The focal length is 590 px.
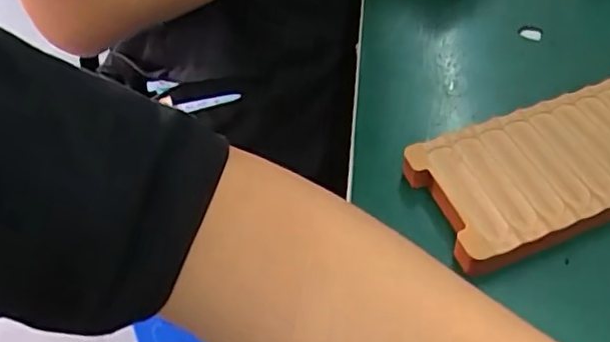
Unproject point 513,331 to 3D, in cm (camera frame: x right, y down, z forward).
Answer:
(6.9, 5.4, 19.4)

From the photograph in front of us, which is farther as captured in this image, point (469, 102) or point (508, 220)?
point (469, 102)

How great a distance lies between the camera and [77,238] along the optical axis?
21.5 centimetres

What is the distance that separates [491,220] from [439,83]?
0.116m

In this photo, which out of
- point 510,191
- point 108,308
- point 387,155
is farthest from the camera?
point 387,155

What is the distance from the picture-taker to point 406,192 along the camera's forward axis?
12.15 inches

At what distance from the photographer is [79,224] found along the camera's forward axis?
0.209 meters

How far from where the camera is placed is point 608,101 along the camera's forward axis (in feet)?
1.049

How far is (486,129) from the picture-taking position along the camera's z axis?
31.0 cm

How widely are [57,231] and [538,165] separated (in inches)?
8.48

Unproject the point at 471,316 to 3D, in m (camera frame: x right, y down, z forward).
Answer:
(0.056, 0.049, 0.198)

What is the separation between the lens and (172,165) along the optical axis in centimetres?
23.0

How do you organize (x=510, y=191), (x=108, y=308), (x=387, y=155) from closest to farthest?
(x=108, y=308)
(x=510, y=191)
(x=387, y=155)

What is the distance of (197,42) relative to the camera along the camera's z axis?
0.527m

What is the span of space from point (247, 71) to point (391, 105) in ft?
0.734

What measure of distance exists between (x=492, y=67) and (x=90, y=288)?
0.854 feet

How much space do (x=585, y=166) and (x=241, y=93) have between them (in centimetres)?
33.4

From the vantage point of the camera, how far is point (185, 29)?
526 millimetres

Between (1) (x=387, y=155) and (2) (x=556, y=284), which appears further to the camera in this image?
(1) (x=387, y=155)

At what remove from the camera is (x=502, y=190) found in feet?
0.923

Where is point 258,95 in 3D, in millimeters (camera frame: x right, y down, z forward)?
(-42, -71, 556)

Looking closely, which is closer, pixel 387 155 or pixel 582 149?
pixel 582 149

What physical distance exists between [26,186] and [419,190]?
0.179 m
